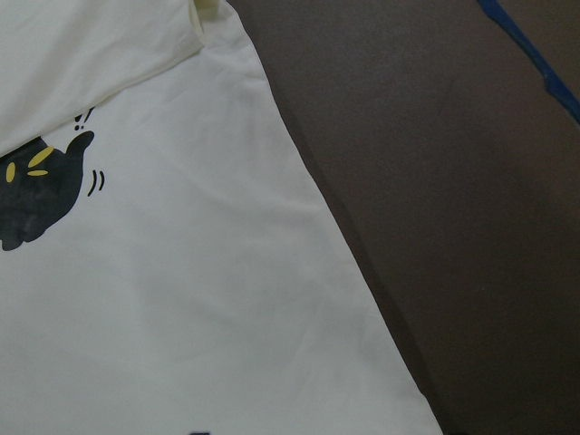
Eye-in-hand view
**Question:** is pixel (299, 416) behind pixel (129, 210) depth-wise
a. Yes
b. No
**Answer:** b. No

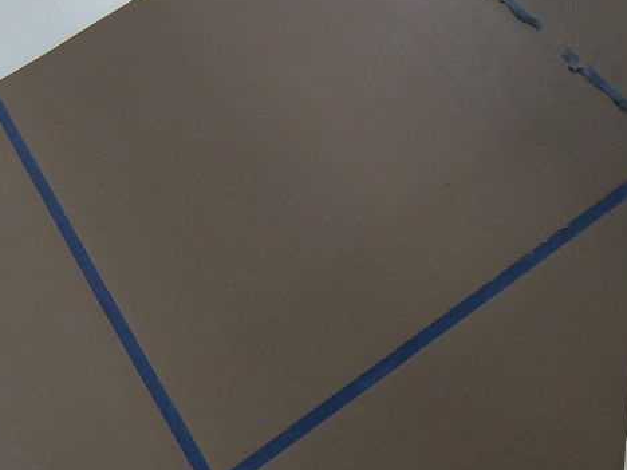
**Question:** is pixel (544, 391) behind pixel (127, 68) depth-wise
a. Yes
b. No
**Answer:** b. No

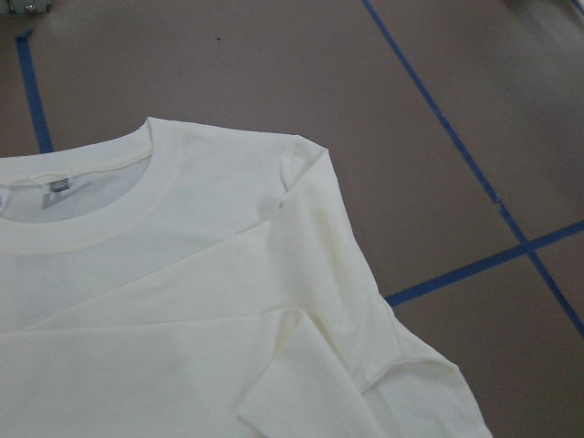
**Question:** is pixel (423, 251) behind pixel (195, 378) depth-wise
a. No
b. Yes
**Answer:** b. Yes

